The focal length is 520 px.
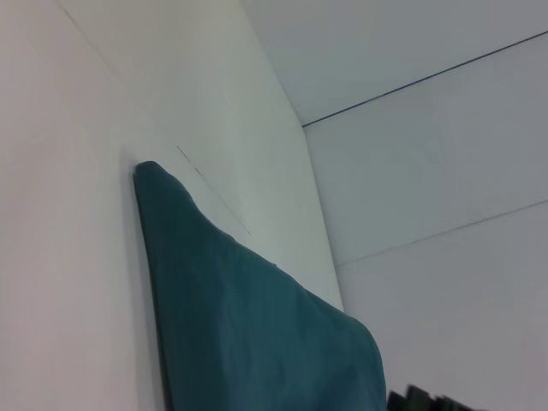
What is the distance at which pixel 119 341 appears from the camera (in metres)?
0.275

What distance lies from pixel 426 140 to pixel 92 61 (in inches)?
33.42

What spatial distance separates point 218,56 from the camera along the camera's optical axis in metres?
0.683

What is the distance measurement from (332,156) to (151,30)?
2.374 ft

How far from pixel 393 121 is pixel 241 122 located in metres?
0.540

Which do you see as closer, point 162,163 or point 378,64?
point 162,163

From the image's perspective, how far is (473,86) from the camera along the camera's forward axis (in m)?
1.087

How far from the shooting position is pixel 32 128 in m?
0.265

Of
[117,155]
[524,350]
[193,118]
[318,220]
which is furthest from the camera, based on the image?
[318,220]

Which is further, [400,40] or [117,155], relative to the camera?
[400,40]

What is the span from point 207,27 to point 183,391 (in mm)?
508

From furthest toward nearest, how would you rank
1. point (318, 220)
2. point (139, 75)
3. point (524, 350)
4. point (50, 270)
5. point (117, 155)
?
point (318, 220), point (524, 350), point (139, 75), point (117, 155), point (50, 270)

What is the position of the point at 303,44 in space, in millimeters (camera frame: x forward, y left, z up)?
(1033, -70, 325)

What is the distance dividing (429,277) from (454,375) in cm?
17.3

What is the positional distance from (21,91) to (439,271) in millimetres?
825

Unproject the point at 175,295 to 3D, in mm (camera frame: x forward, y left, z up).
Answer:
(320, 57, -53)

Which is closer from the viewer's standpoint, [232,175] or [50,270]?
[50,270]

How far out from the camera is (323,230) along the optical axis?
1034 millimetres

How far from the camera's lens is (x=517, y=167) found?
0.970 m

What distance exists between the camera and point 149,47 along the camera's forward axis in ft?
1.504

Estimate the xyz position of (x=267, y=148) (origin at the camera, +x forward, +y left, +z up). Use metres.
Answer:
(0.789, 0.001, 0.092)

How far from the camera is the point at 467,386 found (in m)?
0.843

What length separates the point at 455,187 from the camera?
100.3cm
